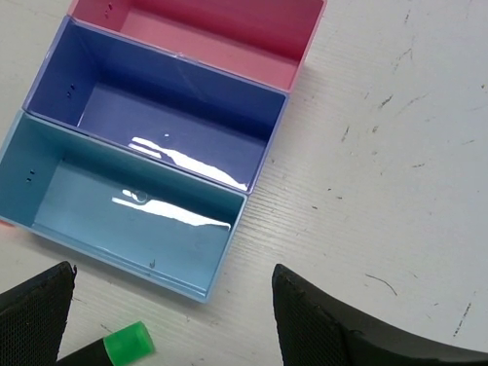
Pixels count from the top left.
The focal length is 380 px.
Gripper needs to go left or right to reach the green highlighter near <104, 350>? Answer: left
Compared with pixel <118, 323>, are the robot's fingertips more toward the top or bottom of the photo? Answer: top
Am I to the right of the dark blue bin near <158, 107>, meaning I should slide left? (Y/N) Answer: Y
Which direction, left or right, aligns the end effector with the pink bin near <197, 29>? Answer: right
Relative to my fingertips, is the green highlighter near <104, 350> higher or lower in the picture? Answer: lower
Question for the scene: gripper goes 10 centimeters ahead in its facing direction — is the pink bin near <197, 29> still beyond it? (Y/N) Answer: Y
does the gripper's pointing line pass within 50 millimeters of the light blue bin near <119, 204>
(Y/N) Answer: N
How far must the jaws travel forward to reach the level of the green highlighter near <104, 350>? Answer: 3.1 centimeters
